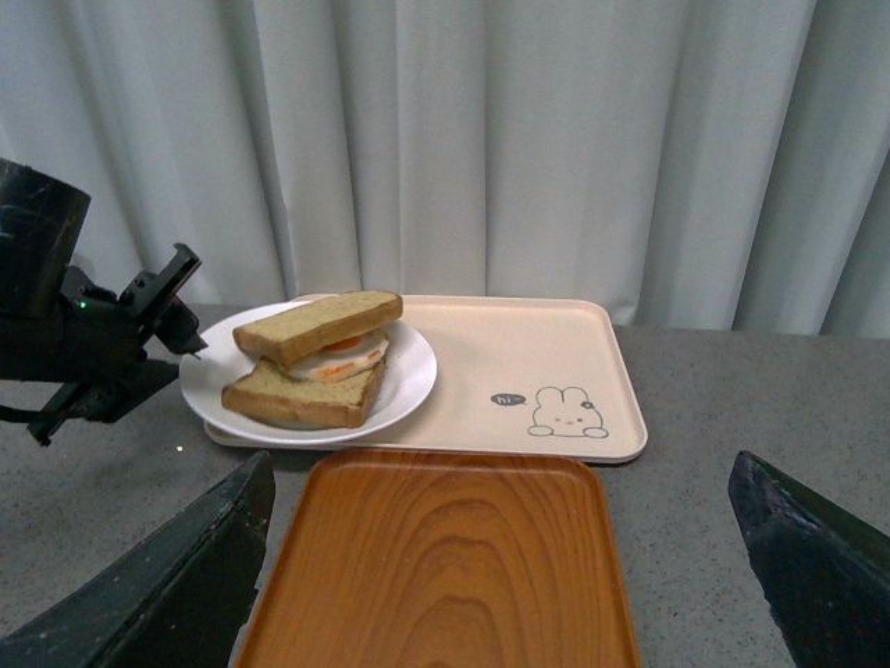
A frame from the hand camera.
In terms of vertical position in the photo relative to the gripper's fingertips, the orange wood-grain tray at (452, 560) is further down.
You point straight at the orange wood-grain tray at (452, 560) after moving 0.4 centimetres to the left and 23.9 centimetres down.
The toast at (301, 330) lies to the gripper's left.
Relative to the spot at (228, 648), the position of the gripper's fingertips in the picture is higher.
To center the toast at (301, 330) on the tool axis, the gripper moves 13.8 centimetres to the left and 16.9 centimetres down.
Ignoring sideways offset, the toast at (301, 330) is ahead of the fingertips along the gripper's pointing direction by 35.5 centimetres.
